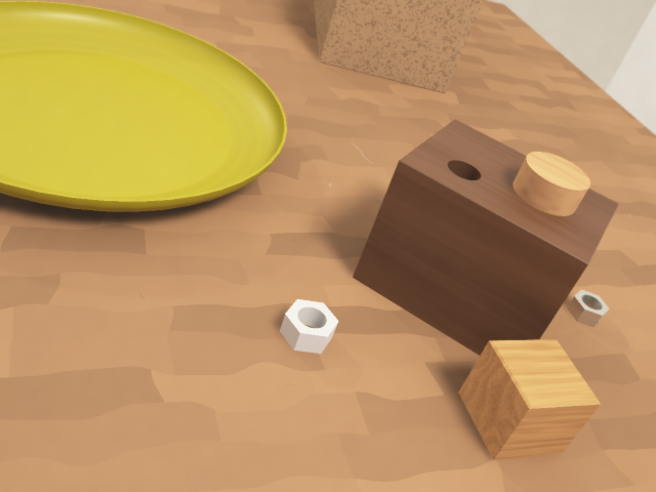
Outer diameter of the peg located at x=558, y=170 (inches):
1.1
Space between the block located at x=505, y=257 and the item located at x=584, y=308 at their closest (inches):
0.3
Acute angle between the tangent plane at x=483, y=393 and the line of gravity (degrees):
0
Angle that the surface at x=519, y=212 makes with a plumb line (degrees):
90
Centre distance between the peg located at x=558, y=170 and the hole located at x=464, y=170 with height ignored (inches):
1.4
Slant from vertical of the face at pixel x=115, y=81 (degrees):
90
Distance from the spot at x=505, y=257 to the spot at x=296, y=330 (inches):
3.5
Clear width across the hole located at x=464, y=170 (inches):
0.6
